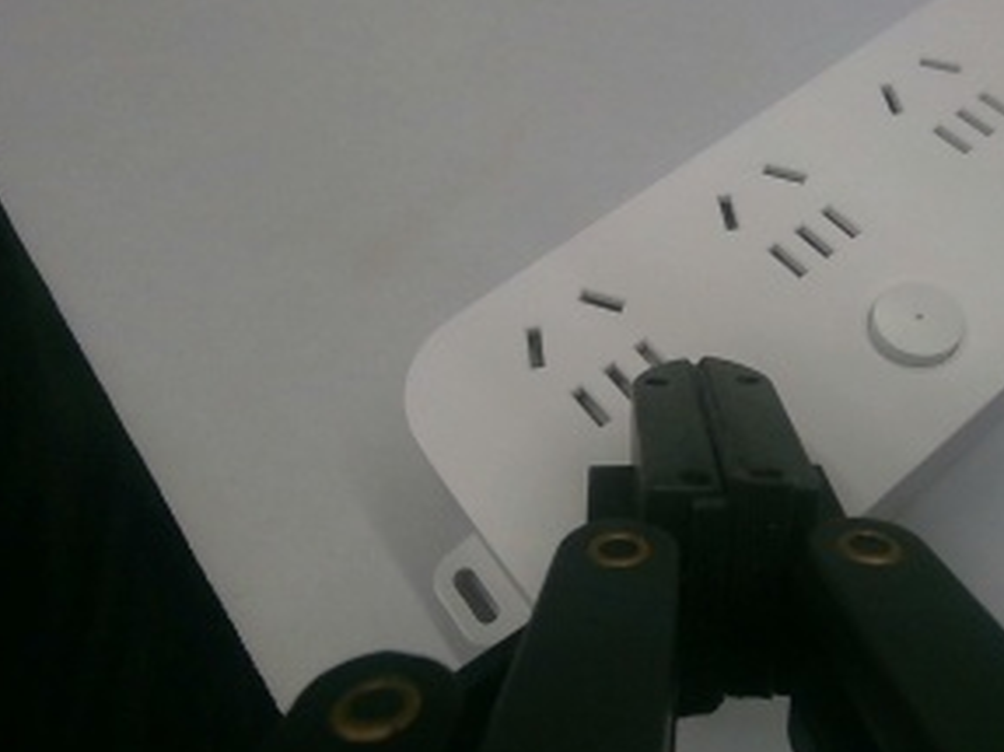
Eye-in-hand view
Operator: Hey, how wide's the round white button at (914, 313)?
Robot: 15 millimetres
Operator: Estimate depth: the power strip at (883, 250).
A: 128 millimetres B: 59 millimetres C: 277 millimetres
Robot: A
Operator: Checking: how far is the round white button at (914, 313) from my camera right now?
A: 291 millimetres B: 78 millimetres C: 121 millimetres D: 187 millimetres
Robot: C
